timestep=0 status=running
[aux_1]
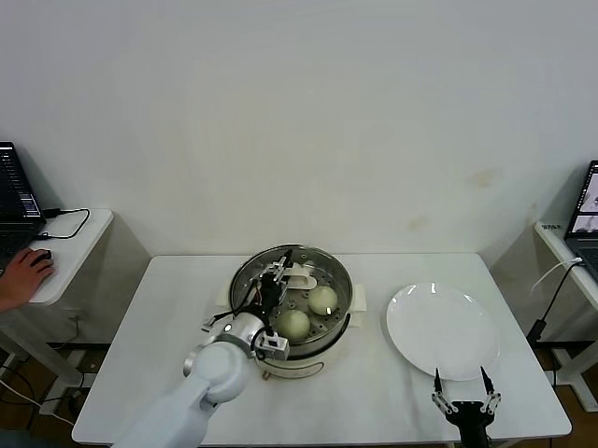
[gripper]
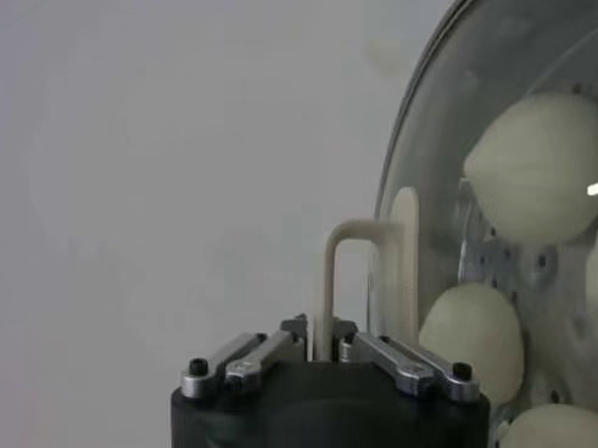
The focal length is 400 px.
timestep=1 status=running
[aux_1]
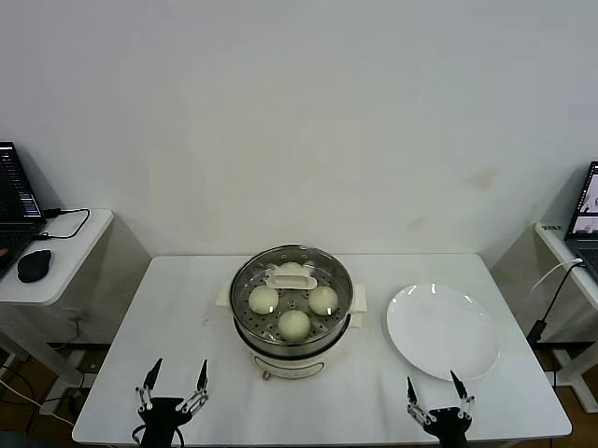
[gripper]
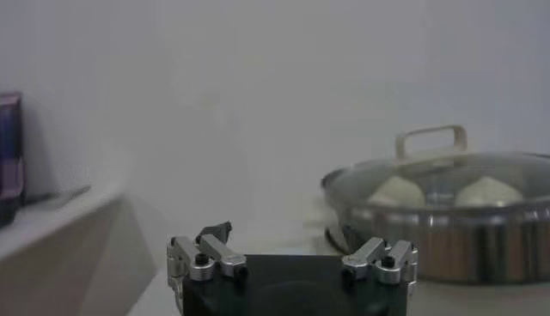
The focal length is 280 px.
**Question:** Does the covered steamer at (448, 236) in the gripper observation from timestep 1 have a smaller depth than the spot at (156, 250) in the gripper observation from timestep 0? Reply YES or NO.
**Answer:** YES

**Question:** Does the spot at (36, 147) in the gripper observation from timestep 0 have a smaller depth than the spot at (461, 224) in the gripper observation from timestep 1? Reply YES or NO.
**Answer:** NO

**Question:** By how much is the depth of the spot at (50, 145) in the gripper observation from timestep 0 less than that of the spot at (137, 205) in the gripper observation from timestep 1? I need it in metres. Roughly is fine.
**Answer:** 0.15 m

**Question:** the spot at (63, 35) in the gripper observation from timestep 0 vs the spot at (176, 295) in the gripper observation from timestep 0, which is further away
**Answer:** the spot at (63, 35) in the gripper observation from timestep 0

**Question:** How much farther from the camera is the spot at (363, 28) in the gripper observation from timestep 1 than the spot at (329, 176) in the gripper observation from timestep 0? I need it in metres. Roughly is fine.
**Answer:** 0.13 m

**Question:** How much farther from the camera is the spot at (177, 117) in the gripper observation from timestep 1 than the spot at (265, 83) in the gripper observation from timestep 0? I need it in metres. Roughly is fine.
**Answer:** 0.11 m

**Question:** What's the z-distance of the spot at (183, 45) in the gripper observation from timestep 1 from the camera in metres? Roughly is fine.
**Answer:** around 0.65 m

